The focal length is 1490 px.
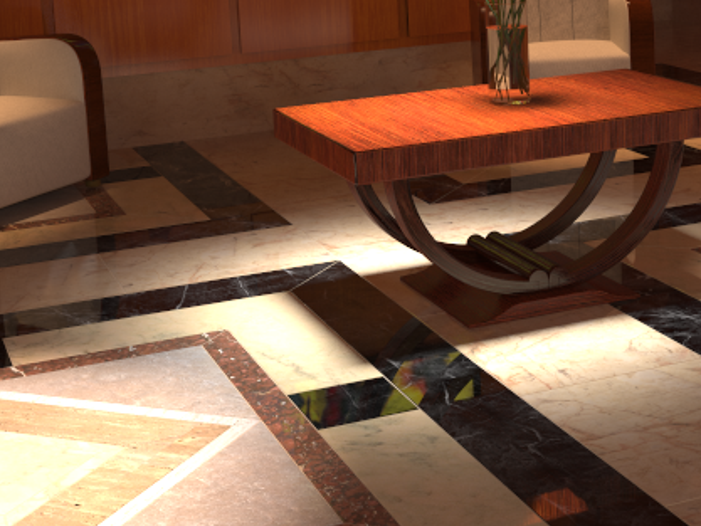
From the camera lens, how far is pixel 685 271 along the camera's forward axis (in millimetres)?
4336

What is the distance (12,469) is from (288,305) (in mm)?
1150

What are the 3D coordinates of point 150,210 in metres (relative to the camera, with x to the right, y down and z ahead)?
(-0.72, -0.19, 5.49)

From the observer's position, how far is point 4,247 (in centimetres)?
512

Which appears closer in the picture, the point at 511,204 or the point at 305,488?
the point at 305,488

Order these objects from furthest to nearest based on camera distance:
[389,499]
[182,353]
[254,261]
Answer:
[254,261], [182,353], [389,499]

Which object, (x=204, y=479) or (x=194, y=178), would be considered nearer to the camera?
(x=204, y=479)

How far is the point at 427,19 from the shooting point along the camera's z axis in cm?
691

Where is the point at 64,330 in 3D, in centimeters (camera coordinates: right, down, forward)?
(-77, 17, 422)

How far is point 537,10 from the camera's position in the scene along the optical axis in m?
6.46

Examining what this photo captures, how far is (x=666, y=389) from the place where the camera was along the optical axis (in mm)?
3473

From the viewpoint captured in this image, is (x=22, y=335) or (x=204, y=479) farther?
(x=22, y=335)

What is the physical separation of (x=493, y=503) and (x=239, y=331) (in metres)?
1.29

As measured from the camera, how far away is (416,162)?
371 centimetres

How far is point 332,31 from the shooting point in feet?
22.2

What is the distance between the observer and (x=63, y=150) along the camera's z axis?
5.66m

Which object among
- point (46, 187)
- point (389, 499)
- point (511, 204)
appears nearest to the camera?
point (389, 499)

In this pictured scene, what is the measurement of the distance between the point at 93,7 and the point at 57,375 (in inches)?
114

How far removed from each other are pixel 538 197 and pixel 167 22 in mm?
2075

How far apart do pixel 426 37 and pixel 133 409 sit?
12.2ft

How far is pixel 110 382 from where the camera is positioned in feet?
12.5

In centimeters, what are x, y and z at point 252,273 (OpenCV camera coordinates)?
(-29, 3, 463)

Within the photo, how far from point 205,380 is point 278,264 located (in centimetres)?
99
